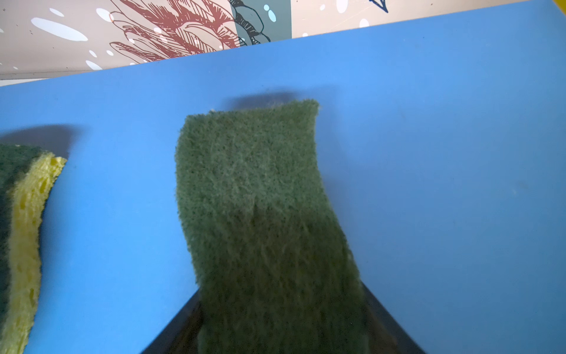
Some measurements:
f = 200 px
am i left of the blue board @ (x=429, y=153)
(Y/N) Y.
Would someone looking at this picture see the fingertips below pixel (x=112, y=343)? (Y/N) N.
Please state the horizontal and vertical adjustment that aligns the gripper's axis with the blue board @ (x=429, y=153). Right: 88 millimetres, then up: 45 millimetres.
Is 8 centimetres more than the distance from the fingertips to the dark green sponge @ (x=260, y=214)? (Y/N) Y.
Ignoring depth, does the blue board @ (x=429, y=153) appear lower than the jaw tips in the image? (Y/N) N.
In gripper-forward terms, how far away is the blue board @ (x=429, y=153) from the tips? Approximately 48 millimetres.
